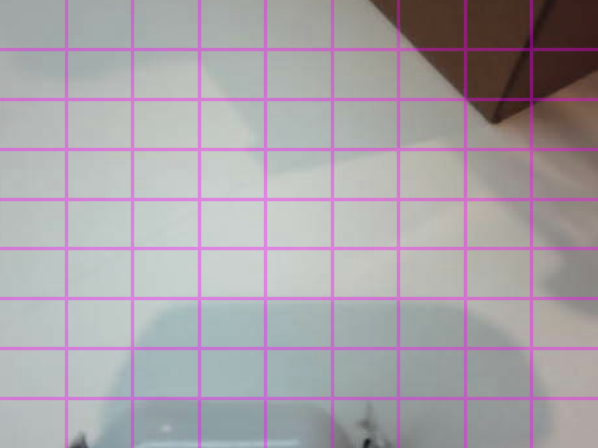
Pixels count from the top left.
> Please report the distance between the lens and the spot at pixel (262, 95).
153 millimeters.
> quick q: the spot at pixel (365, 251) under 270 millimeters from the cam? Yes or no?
Yes.
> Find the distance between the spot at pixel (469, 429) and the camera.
114 millimeters.
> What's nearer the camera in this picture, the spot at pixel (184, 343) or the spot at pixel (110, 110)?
The spot at pixel (184, 343).
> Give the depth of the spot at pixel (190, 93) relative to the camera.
153 millimeters.
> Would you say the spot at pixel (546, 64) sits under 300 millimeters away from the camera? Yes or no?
Yes.
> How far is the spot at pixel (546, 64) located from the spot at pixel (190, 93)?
86 millimeters.
